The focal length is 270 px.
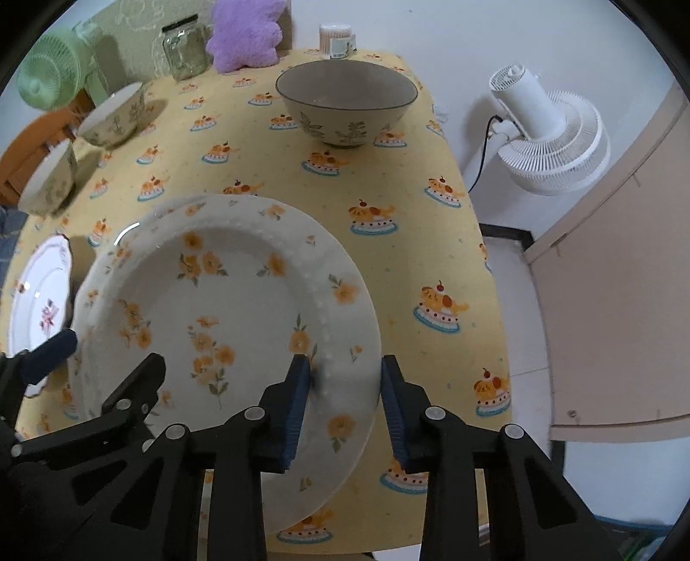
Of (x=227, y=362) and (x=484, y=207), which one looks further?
(x=484, y=207)

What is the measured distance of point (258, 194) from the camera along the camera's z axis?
0.208m

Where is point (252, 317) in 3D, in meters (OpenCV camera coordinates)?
(-0.051, 0.012, 0.142)

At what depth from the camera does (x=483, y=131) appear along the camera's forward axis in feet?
1.799

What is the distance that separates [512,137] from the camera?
0.392 metres

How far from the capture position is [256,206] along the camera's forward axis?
14.1 cm

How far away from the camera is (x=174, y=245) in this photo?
0.137 metres

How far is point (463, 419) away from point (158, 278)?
0.222m

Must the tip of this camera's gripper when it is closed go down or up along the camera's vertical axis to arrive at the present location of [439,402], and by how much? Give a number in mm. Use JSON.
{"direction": "down", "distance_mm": 35}

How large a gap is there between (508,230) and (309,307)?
47.94 inches

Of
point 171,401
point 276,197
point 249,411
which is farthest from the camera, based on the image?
point 276,197

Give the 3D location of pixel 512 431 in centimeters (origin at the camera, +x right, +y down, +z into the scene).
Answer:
(5.2, 4.2, 6.2)

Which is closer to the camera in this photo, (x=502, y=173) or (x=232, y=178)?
(x=232, y=178)

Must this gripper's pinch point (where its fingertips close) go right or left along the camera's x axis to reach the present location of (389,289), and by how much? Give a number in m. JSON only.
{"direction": "right", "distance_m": 0.031}

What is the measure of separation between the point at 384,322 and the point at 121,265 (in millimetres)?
183

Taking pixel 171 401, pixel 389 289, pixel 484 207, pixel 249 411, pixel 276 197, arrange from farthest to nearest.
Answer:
1. pixel 484 207
2. pixel 276 197
3. pixel 389 289
4. pixel 171 401
5. pixel 249 411

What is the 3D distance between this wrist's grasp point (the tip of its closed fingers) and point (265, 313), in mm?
52

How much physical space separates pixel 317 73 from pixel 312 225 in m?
0.198

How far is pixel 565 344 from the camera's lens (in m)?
0.807

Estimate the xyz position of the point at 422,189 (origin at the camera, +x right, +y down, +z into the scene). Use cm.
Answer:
(7.2, -9.7, 22.1)

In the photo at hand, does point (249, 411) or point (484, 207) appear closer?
point (249, 411)

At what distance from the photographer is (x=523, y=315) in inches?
37.62

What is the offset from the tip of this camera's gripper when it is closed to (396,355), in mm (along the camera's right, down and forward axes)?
(34, 3, 40)

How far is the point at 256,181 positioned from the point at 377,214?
0.111 meters

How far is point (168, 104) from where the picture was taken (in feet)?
0.902

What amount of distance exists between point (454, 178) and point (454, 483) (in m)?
0.260

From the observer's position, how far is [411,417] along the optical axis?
76 millimetres
